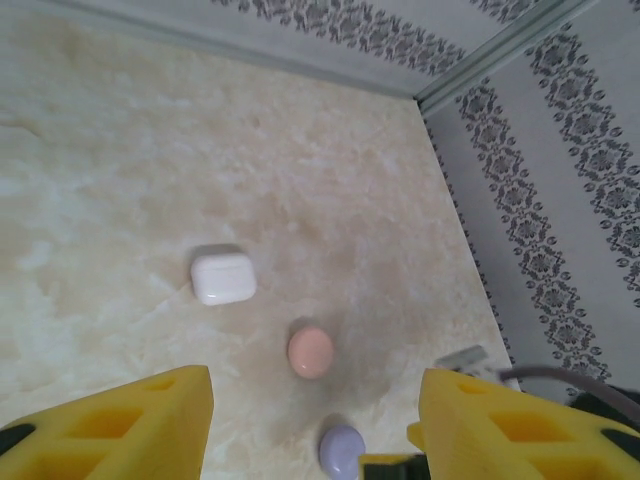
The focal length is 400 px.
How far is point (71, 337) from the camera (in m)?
0.28
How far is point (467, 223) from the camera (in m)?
0.73
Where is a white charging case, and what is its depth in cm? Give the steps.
Location: (223, 279)
Endpoints: (193, 283), (254, 273)
Size in the image = sqrt((254 - 193)^2 + (283 - 273)^2) = 62 px
Physical size ≈ 5.6 cm
Depth = focal length * physical size / size in the image = 400 * 5.6 / 62 = 36.1 cm
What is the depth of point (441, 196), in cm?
65.7
